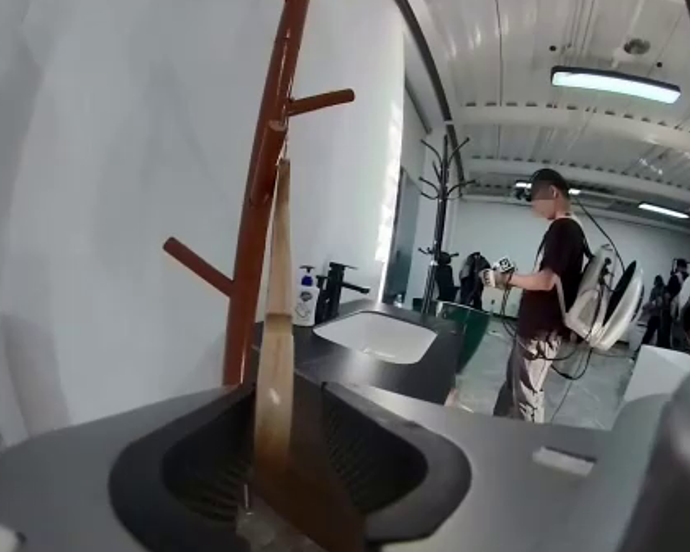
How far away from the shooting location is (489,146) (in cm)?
343.0

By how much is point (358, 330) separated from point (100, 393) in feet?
2.349

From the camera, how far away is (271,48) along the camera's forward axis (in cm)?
48.0

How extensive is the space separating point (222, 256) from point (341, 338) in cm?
38.9

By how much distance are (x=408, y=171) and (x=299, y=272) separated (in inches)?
85.89

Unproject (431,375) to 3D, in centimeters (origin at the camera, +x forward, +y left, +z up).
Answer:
(52.0, -19.2, -21.3)

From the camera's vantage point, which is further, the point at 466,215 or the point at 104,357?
the point at 466,215

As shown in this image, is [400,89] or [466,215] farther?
[466,215]

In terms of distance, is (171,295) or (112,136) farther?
(171,295)

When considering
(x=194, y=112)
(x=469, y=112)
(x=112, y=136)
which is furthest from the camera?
(x=469, y=112)

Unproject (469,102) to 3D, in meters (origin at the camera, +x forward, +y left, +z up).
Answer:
(2.526, -1.563, 2.005)

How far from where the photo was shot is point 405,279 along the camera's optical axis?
297.0 cm

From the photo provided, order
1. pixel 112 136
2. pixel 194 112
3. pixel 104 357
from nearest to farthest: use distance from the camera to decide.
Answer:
pixel 112 136
pixel 104 357
pixel 194 112

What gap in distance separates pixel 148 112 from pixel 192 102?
9.5cm

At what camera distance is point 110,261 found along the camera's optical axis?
0.294 m

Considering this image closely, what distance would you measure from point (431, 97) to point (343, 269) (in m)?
2.435

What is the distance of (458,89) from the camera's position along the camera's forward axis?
2318mm

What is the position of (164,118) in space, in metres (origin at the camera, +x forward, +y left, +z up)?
(0.318, 0.308, 0.287)

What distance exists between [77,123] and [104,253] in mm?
215

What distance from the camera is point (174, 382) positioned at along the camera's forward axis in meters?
0.443

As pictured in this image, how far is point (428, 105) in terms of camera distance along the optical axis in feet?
7.728

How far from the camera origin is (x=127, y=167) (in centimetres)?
28.5

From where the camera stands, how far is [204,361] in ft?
1.669
